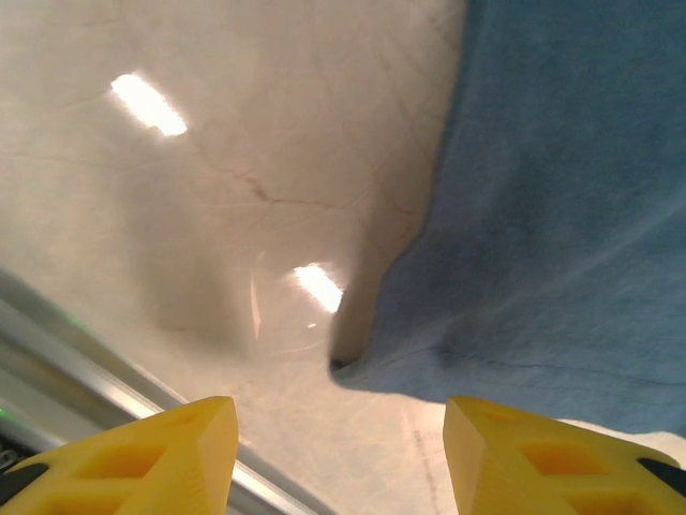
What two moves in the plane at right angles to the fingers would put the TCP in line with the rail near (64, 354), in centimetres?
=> 6.7cm to the left; 0.6cm up.
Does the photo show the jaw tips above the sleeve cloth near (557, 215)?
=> No.
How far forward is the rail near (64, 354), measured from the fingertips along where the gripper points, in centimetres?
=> Roughly 1.4cm.
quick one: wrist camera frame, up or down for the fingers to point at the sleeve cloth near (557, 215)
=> Up.
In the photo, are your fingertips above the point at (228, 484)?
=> Yes.
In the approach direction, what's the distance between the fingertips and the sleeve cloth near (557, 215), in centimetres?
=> Roughly 1.2cm.
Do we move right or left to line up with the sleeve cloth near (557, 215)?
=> Right.
